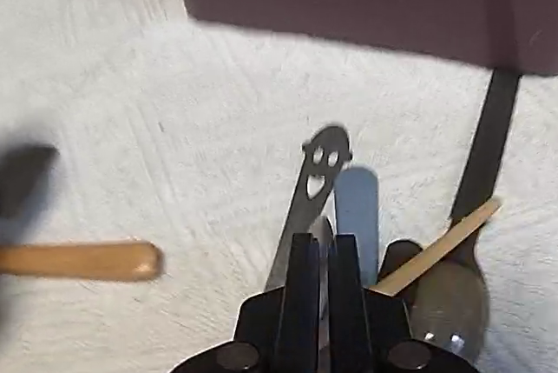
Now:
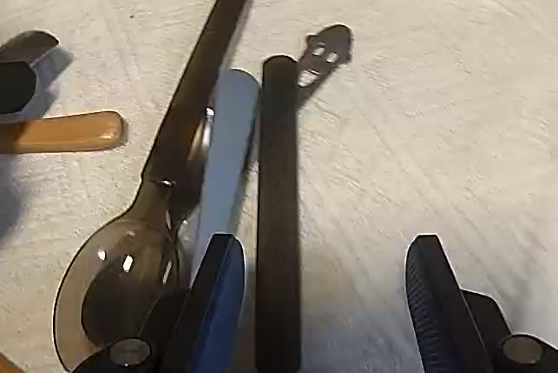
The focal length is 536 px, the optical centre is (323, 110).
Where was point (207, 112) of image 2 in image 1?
moved
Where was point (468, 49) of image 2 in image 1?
[518, 167]
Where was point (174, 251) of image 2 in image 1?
out of view
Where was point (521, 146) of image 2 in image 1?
out of view
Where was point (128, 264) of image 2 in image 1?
out of view
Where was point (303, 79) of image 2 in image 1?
moved
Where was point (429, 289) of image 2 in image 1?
on the gripper
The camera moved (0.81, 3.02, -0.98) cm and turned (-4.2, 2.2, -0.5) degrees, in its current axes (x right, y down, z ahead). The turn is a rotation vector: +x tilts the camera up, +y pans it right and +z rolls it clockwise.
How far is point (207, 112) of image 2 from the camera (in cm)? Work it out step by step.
Match in image 1: it moved, so can't triangulate
Depth ≈ 17.3 cm
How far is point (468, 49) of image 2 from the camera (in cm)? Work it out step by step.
Match in image 1: (518, 167)
Lens distortion: too large to triangulate
Depth ≈ 19.4 cm
